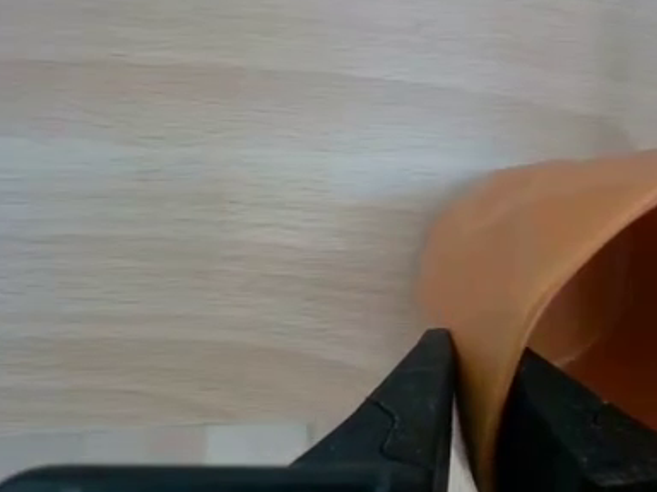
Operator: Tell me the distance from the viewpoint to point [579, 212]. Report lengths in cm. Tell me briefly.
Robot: Looks like 8.2 cm.
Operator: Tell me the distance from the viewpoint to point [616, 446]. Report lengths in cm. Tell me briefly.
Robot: Looks like 5.7 cm.
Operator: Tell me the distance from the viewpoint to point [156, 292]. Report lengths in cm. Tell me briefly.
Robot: Looks like 15.2 cm.
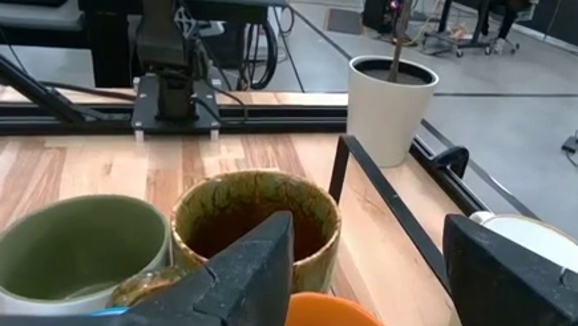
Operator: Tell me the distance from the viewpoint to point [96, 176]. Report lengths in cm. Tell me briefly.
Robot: Looks like 57.5 cm.
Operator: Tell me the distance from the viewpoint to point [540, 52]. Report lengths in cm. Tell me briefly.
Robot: Looks like 526.9 cm.
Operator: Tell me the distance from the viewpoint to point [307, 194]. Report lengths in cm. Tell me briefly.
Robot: Looks like 30.3 cm.
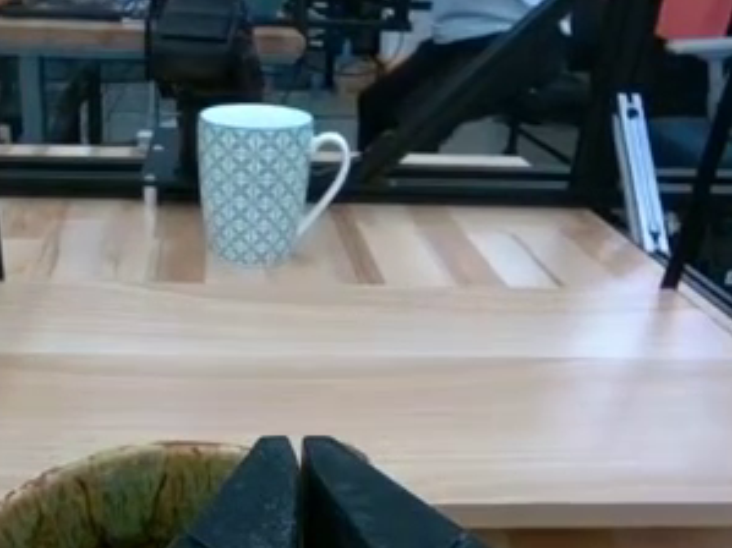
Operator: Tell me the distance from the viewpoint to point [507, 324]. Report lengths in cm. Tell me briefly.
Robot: Looks like 44.4 cm.
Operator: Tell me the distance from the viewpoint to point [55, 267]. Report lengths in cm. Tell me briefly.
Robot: Looks like 53.6 cm.
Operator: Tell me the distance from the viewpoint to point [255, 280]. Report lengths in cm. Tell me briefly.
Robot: Looks like 55.5 cm.
